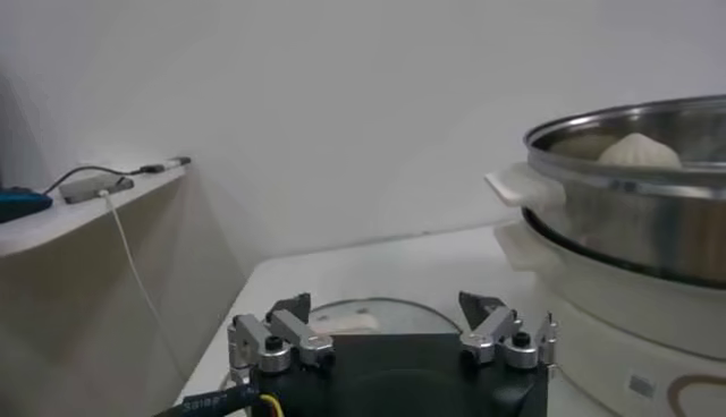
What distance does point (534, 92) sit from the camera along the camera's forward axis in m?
0.633

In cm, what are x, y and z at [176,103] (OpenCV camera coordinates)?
(-33.2, -19.7, 66.1)

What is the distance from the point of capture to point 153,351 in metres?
0.844

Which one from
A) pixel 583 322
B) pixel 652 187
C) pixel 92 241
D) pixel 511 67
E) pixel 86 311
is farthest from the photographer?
pixel 86 311

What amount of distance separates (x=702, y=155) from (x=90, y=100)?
35.95 inches

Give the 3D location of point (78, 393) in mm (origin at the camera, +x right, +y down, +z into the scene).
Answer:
(-685, 431, 893)

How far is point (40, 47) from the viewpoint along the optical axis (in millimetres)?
638

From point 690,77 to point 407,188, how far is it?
19.88 inches

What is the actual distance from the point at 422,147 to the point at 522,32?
24.2 cm

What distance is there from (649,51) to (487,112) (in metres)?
0.273

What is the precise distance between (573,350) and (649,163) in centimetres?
20.3

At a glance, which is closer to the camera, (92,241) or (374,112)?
(374,112)

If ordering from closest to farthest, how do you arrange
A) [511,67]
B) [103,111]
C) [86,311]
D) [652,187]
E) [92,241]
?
1. [652,187]
2. [511,67]
3. [103,111]
4. [92,241]
5. [86,311]

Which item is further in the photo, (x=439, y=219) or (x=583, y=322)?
(x=439, y=219)

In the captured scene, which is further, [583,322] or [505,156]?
[505,156]

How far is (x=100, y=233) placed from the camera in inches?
29.53

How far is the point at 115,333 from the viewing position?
32.72 inches

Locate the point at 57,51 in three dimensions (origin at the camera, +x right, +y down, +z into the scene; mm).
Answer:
(-527, -281, 639)

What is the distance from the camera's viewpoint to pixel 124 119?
674 mm

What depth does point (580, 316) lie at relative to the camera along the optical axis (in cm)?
31.1

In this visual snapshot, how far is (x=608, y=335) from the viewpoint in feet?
0.950

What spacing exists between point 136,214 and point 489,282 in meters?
0.667

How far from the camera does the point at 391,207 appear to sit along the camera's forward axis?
712mm
